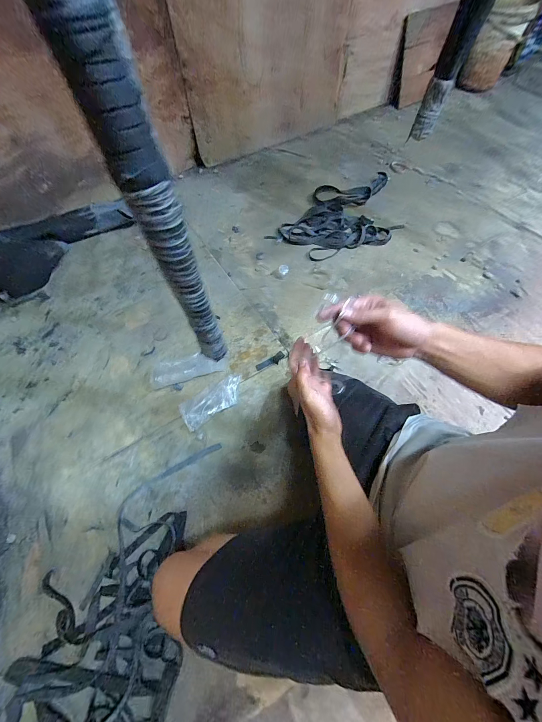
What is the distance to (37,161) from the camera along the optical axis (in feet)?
3.645

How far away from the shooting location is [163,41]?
3.311 ft

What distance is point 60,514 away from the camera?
721 millimetres

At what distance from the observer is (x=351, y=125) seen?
5.665 ft

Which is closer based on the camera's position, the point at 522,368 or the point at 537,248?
the point at 522,368

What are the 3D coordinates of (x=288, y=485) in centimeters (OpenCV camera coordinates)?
(4.5, 32.7, 73.7)

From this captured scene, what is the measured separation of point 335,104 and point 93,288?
2046mm

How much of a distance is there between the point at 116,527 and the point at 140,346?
20.94 inches

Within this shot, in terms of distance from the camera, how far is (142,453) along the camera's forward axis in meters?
0.779

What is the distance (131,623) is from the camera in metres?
0.595

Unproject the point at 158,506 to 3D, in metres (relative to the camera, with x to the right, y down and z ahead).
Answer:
(-0.289, 0.373, 0.717)

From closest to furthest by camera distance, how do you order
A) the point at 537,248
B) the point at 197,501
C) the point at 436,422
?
the point at 436,422, the point at 197,501, the point at 537,248

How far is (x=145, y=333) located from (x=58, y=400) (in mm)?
326

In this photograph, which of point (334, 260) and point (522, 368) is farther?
point (334, 260)

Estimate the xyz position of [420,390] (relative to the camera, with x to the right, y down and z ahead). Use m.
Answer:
(0.462, 0.092, 0.866)

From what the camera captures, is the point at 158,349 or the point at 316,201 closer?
the point at 158,349

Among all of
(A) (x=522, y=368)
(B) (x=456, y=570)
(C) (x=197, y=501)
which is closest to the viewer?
(B) (x=456, y=570)

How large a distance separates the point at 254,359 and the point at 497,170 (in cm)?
181.3

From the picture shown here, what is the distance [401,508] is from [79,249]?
4.818 feet

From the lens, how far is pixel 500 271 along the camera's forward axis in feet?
3.665

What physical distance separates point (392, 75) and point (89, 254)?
2338mm

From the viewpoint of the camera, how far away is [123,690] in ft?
1.785

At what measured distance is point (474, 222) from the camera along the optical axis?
4.272ft
